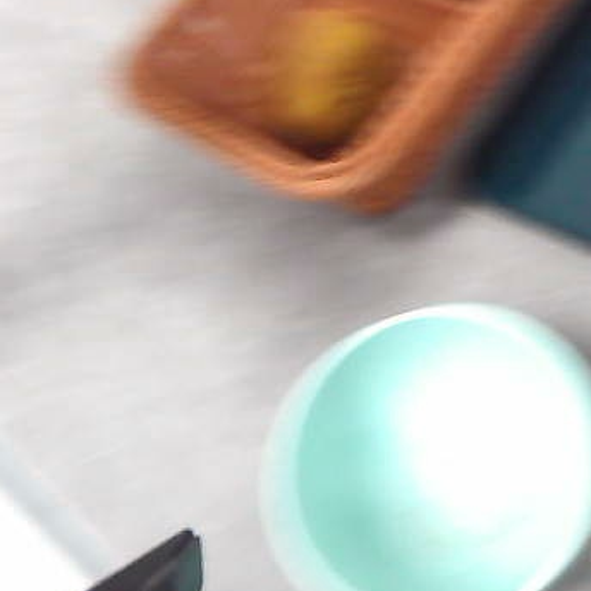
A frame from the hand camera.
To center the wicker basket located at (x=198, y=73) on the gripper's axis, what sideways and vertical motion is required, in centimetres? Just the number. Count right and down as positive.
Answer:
[-12.3, -6.8]
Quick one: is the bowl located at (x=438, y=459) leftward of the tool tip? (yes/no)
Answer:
No
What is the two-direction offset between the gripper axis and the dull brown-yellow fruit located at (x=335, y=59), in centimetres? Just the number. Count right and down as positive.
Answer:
[-3.8, -7.5]
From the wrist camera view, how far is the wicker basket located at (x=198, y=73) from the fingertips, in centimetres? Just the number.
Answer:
40.1
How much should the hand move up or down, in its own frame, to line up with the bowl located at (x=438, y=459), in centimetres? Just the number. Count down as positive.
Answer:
8.4
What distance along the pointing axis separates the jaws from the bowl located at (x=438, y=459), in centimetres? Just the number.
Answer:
18.8
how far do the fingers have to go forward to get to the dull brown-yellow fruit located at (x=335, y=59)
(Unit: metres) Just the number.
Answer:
0.312
